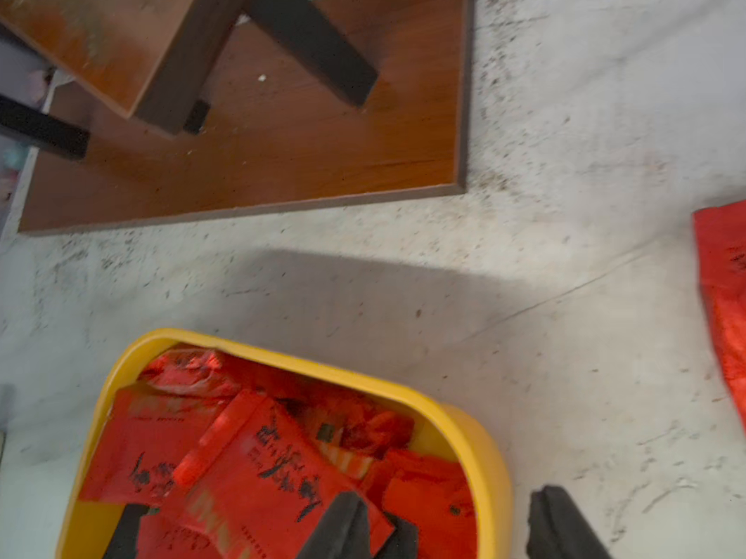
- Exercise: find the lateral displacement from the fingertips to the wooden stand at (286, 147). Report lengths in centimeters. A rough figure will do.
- Maybe 11 centimeters to the left.
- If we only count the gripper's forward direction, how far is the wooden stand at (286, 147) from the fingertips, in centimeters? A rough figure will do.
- Looks like 26 centimeters.
